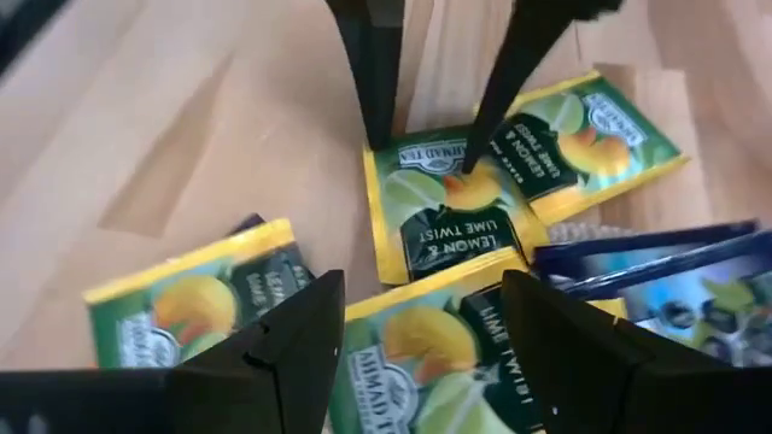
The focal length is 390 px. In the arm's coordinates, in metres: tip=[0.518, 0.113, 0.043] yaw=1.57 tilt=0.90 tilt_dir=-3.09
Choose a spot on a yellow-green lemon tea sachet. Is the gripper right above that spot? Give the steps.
Yellow-green lemon tea sachet: pixel (449, 216)
Where the gripper would land: (428, 314)
Gap right in the image ≈ 0.010 m
Gap up in the image ≈ 0.041 m
Image right, in the arm's axes = (cos(yaw), sin(yaw)) = (cos(1.57), sin(1.57)) = (0.001, 1.000)
Image up, in the arm's axes = (-sin(yaw), cos(yaw)) = (-1.000, 0.001)
Move = gap right × image right + gap up × image up = 0.010 × (0.001, 1.000) + 0.041 × (-1.000, 0.001) = (-0.041, 0.010) m
Goal = tip + move = (0.518, 0.113) + (-0.041, 0.010) = (0.477, 0.123) m
Length of the move = √((-0.041)² + 0.010²) = 0.042 m
Lined up (within 0.02 m)? 0.042 ≥ 0.02, so no
